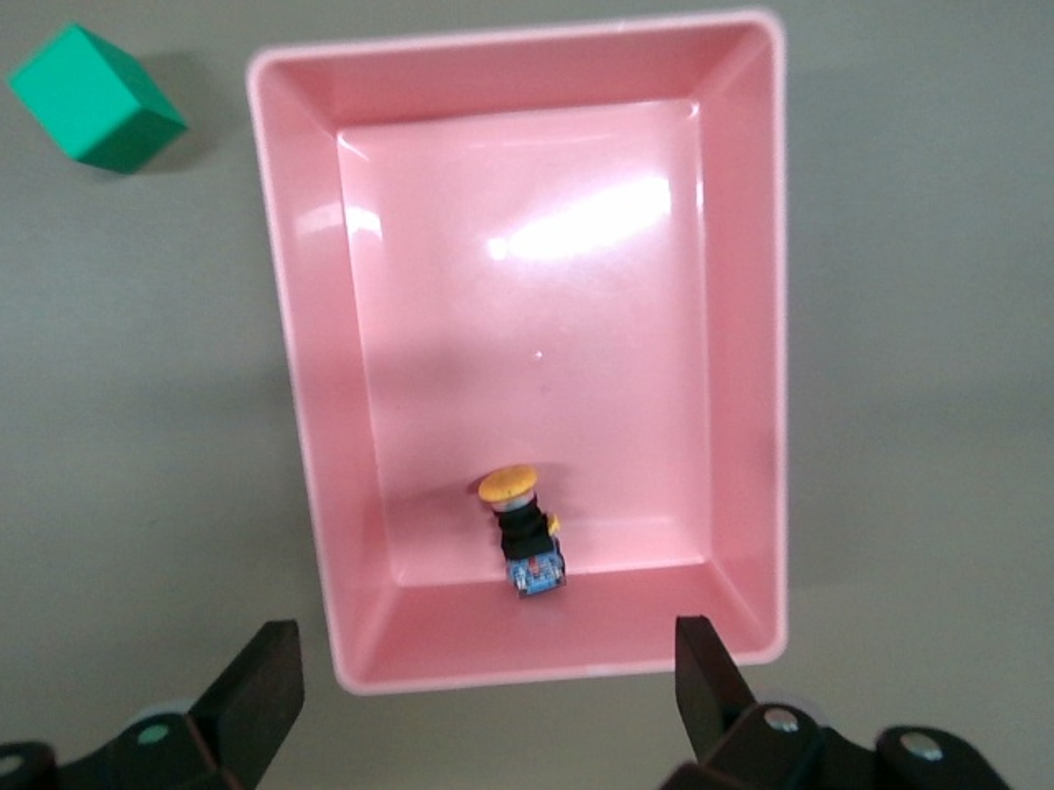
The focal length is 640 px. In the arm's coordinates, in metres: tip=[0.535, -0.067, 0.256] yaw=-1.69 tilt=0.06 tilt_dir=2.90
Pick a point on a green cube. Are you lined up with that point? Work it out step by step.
Green cube: at (86, 89)
Going straight down, the gripper lands at: (513, 419)
Offset right in the image ≈ -0.217 m
Offset up in the image ≈ 0.189 m
Image right, in the arm's axes = (cos(yaw), sin(yaw)) = (cos(-1.69), sin(-1.69)) = (-0.119, -0.993)
Image up, in the arm's axes = (-sin(yaw), cos(yaw)) = (0.993, -0.119)
Move = offset right × image right + offset up × image up = -0.217 × (-0.119, -0.993) + 0.189 × (0.993, -0.119) = (0.214, 0.193) m
Target = tip + move = (0.535, -0.067) + (0.214, 0.193) = (0.749, 0.126) m
Length of the move = √(0.214² + 0.193²) = 0.288 m
Lined up (within 0.02 m)? 0.288 ≥ 0.02, so no
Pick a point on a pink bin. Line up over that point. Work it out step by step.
Pink bin: at (524, 221)
Going straight down, the gripper lands at: (513, 419)
Offset right in the image ≈ 0.009 m
Offset up in the image ≈ 0.124 m
Image right, in the arm's axes = (cos(yaw), sin(yaw)) = (cos(-1.69), sin(-1.69)) = (-0.119, -0.993)
Image up, in the arm's axes = (-sin(yaw), cos(yaw)) = (0.993, -0.119)
Move = offset right × image right + offset up × image up = 0.009 × (-0.119, -0.993) + 0.124 × (0.993, -0.119) = (0.122, -0.024) m
Target = tip + move = (0.535, -0.067) + (0.122, -0.024) = (0.657, -0.091) m
Length of the move = √(0.122² + (-0.024)²) = 0.124 m
Lined up to begin with (within 0.02 m)? 0.124 ≥ 0.02, so no
